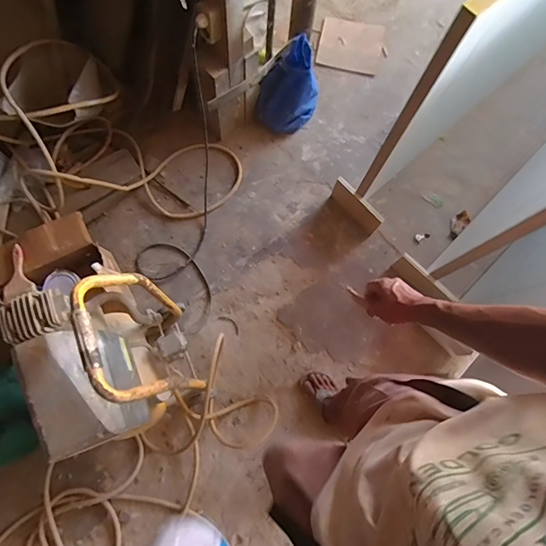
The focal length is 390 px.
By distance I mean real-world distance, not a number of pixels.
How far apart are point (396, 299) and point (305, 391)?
0.790 m

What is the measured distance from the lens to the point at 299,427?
1.323 m

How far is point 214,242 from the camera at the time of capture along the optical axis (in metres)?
1.463

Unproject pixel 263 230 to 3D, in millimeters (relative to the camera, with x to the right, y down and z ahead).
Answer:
(-35, -160, 1482)

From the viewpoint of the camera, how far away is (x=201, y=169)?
1.507m

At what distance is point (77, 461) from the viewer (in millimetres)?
1251

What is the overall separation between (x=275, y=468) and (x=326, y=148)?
1.216 m

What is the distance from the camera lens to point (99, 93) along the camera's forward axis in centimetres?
132.1

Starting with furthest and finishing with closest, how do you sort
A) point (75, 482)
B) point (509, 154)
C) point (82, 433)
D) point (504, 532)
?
point (509, 154) → point (75, 482) → point (82, 433) → point (504, 532)

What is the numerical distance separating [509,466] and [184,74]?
5.165 feet

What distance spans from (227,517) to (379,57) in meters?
1.847

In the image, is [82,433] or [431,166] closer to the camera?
[82,433]

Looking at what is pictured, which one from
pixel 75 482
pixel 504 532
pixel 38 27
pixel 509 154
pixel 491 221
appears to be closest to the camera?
pixel 504 532

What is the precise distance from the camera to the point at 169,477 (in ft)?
4.158

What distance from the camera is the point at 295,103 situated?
1.482 meters

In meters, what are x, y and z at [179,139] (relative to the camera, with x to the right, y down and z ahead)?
(-0.380, -0.542, 1.589)

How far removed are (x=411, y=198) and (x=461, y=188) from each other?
0.667 ft

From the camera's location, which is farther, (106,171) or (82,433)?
(106,171)

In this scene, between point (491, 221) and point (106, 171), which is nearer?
point (106, 171)

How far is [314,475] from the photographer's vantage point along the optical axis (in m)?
0.643

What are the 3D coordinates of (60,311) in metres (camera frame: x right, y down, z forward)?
(-0.449, 0.081, 0.824)

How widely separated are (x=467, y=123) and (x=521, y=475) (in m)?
1.682

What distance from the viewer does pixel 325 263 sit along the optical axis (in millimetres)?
1442
